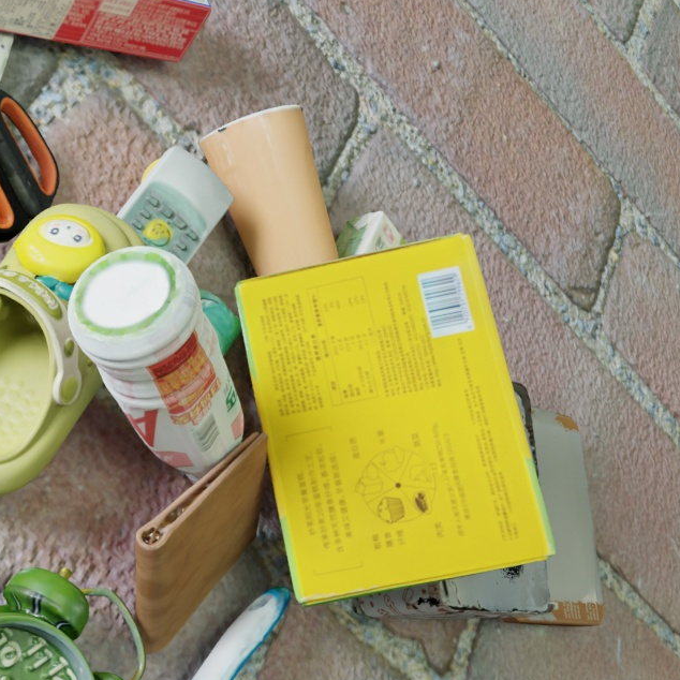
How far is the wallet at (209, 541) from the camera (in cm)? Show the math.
Edge pixels: (267, 447), (135, 610)
True span ~ 12.5 cm
Span in pixels = sqrt((267 - 135)**2 + (610 - 447)**2) = 210 px
Focal length ~ 980 px
Distance from the camera = focal length * true span / span in pixels = 980 * 12.5 / 210 = 58.3 cm
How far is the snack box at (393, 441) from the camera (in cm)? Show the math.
Edge pixels: (360, 255), (426, 583)
True span ~ 21.5 cm
Span in pixels = sqrt((426 - 360)**2 + (583 - 255)**2) = 335 px
Distance from the camera = focal length * true span / span in pixels = 980 * 21.5 / 335 = 62.9 cm
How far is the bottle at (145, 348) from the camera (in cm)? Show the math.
Edge pixels: (100, 257), (230, 452)
True span ~ 13.5 cm
Span in pixels = sqrt((230 - 100)**2 + (452 - 257)**2) = 234 px
Distance from the camera = focal length * true span / span in pixels = 980 * 13.5 / 234 = 56.5 cm
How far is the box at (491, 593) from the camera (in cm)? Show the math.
Edge pixels: (352, 601), (602, 599)
True span ~ 19.3 cm
Span in pixels = sqrt((602 - 352)**2 + (601 - 599)**2) = 250 px
Distance from the camera = focal length * true span / span in pixels = 980 * 19.3 / 250 = 75.7 cm
